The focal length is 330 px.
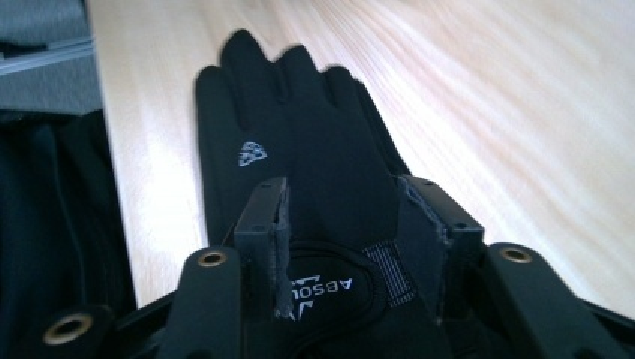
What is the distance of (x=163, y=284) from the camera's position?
0.163 m

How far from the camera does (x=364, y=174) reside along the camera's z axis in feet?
0.591

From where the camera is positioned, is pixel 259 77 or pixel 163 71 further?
pixel 163 71

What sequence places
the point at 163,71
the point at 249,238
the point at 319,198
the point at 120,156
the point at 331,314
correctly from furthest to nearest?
1. the point at 163,71
2. the point at 120,156
3. the point at 319,198
4. the point at 331,314
5. the point at 249,238

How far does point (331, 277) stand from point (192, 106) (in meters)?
0.148

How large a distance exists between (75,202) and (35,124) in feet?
0.401

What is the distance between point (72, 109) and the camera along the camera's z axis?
1.032 meters

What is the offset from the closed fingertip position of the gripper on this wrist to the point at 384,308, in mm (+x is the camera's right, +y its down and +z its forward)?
(21, 50, 30)

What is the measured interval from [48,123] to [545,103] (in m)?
0.403

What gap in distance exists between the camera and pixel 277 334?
0.132 metres

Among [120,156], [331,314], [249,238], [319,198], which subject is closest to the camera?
[249,238]

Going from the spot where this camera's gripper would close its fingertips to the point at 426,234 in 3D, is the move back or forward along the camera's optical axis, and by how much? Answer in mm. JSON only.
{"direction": "back", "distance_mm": 31}

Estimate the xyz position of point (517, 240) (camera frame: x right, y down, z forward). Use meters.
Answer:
(0.112, 0.034, 0.180)

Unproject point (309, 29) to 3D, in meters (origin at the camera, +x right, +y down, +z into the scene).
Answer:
(-0.006, -0.120, 0.260)

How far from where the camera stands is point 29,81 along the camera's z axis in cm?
107.9

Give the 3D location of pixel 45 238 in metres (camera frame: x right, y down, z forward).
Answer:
(-0.153, 0.033, 0.182)

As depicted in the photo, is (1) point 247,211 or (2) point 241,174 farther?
(2) point 241,174

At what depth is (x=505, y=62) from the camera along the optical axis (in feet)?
0.812

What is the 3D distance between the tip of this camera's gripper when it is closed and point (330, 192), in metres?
0.061

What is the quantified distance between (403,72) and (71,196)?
0.249 meters

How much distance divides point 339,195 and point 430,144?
7.8cm

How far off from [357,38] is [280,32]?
6.1 centimetres

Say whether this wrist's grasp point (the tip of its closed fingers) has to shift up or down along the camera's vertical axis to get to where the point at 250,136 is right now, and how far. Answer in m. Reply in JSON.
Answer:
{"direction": "up", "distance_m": 0.031}

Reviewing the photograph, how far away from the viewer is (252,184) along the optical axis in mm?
177

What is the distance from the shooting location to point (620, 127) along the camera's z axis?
0.220m

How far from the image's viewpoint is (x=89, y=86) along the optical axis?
1078 mm
